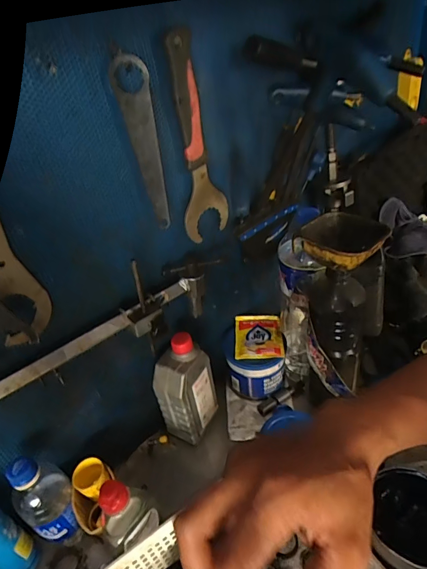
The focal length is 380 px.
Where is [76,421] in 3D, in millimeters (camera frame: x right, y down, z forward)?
(-186, 186, 516)

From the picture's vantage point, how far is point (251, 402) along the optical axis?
2.140 ft

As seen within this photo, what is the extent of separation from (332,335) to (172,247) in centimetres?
24.9

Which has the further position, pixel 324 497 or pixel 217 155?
pixel 217 155

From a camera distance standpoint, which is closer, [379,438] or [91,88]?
[379,438]

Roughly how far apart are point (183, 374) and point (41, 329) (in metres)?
0.194

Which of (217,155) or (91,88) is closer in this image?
(91,88)

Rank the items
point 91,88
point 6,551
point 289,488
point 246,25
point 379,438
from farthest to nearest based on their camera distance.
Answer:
point 246,25, point 6,551, point 91,88, point 379,438, point 289,488

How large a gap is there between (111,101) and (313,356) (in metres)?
0.411

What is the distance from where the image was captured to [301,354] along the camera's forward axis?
0.684 meters

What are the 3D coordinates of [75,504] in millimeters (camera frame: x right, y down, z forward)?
(-170, 271, 469)

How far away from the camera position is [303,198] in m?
0.643

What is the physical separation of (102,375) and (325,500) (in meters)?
0.383

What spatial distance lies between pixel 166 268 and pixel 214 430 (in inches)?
11.09

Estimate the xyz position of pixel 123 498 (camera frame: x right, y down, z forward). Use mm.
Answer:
(-99, 236, 419)

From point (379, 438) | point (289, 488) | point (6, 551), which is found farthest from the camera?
point (6, 551)

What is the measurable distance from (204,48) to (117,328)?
1.181 ft

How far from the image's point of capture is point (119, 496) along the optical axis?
0.416 metres

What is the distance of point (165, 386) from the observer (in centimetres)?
53.9

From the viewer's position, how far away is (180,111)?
43.9cm

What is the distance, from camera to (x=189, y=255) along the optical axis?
1.757 ft

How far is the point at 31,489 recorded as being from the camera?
0.448m

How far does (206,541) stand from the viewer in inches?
8.47
